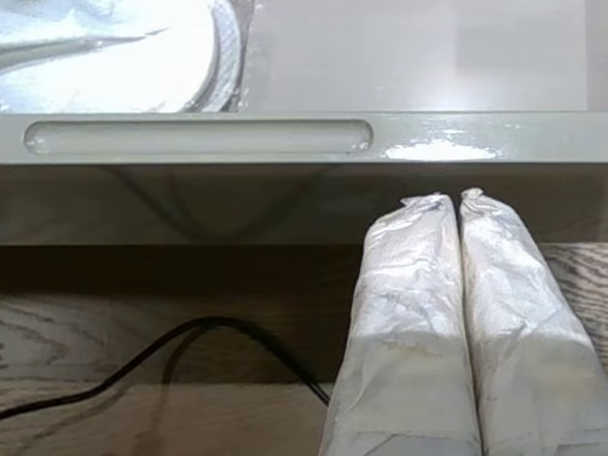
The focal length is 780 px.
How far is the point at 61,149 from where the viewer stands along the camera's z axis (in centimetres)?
28.3

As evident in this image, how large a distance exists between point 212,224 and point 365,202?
0.100 m

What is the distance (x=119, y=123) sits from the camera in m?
0.283

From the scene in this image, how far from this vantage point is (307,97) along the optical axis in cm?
47.4

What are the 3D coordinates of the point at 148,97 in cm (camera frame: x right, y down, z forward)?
(-8.5, -7.2, 44.9)

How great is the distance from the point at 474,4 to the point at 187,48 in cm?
17.2

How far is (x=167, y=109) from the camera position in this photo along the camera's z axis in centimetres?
44.8

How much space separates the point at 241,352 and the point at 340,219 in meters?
0.482

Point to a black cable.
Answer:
(209, 322)

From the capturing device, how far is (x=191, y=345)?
0.851 metres

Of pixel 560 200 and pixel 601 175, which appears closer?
pixel 601 175

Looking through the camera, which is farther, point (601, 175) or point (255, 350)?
point (255, 350)

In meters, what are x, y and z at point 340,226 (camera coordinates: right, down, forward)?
(0.020, 0.000, 0.407)

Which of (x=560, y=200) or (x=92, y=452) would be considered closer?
(x=560, y=200)

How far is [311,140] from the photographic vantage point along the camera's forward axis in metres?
0.271

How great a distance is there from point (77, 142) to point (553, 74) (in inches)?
11.38

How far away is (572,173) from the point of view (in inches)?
10.91

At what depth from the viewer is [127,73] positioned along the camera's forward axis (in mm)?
452
